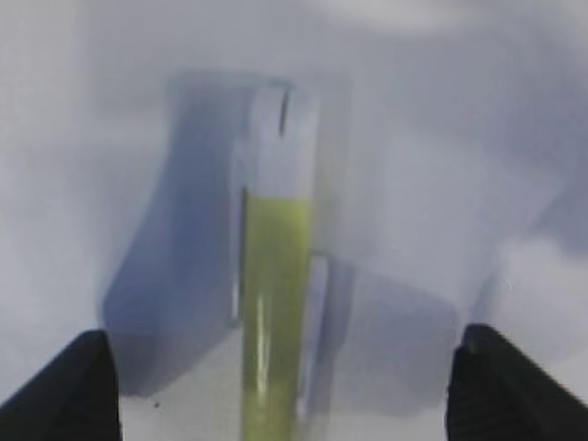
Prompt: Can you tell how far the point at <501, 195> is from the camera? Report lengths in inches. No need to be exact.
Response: approximately 4 inches

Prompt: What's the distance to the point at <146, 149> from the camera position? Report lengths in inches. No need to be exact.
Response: approximately 4 inches

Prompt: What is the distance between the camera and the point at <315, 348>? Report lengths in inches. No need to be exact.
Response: approximately 5 inches

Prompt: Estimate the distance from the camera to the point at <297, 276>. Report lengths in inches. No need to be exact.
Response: approximately 4 inches

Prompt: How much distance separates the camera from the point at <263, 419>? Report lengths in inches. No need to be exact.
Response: approximately 5 inches

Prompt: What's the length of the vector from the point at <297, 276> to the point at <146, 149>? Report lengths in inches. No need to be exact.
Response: approximately 1 inch

